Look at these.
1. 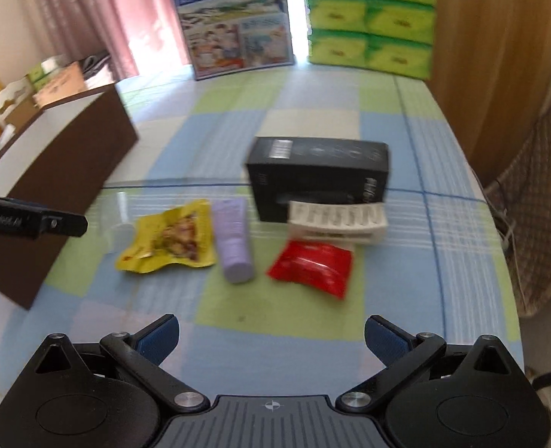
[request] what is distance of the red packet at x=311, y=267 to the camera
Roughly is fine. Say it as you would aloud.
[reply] twenty-three centimetres
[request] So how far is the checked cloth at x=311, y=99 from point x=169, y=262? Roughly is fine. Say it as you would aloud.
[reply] thirty-five centimetres
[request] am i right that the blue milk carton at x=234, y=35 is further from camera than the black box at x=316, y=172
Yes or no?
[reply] yes
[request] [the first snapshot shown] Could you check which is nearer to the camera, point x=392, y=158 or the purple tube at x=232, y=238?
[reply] the purple tube at x=232, y=238
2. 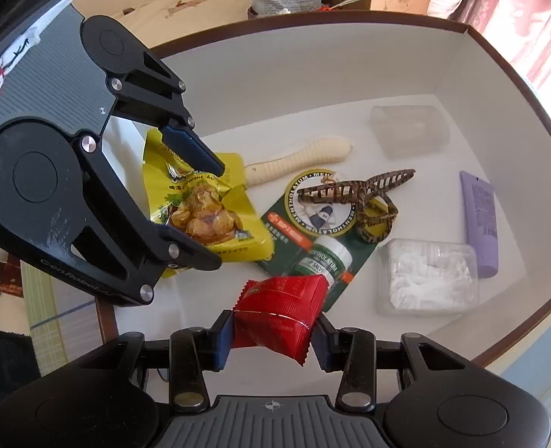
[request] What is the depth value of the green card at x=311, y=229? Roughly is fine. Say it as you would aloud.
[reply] twenty-one centimetres
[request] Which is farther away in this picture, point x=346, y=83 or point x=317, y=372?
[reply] point x=346, y=83
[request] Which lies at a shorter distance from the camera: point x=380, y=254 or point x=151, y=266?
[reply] point x=151, y=266
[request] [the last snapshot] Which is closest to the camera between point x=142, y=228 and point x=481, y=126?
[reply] point x=142, y=228
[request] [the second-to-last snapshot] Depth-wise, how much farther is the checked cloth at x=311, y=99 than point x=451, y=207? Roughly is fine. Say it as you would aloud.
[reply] sixteen centimetres
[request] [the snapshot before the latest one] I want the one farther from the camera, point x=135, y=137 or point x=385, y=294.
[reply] point x=135, y=137
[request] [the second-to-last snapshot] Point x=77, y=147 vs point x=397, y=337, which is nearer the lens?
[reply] point x=397, y=337
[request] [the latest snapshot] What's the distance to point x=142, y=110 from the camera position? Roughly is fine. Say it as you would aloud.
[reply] thirteen centimetres
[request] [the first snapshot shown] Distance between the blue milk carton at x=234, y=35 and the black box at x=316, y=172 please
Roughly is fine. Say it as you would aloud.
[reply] forty-four centimetres
